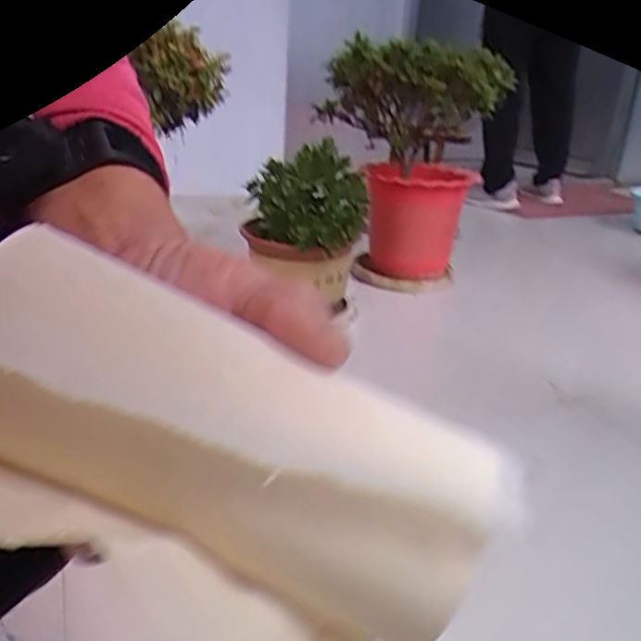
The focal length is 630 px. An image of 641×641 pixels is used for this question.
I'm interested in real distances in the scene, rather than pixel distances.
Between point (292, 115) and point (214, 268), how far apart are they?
2.09 metres

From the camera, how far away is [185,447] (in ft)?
0.48

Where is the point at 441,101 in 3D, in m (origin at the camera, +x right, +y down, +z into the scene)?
(0.231, -0.419, 1.204)

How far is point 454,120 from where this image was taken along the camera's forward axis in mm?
1360

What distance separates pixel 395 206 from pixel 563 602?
0.97 metres

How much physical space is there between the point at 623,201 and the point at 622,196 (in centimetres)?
7.1

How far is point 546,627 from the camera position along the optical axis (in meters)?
1.41

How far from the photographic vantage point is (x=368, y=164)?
147.3 centimetres

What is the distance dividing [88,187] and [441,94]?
1038 millimetres

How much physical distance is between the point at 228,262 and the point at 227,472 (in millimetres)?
90

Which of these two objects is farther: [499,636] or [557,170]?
[557,170]

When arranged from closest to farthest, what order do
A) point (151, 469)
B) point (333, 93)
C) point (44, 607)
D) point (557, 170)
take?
point (151, 469) < point (44, 607) < point (333, 93) < point (557, 170)

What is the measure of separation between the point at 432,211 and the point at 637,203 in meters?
1.14

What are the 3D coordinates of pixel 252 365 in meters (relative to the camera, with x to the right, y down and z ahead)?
(-0.019, 0.012, 0.172)

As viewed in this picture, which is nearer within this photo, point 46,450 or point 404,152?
point 46,450

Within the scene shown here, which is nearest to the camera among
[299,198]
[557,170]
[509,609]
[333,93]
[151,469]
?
[151,469]

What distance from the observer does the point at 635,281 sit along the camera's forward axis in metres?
1.72

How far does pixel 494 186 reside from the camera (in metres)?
2.15

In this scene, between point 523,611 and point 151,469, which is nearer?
point 151,469

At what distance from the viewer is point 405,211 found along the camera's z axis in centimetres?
144.6

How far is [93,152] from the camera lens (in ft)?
0.96

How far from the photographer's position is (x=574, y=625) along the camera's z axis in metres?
1.36

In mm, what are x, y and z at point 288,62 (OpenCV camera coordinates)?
(-109, -879, 2148)
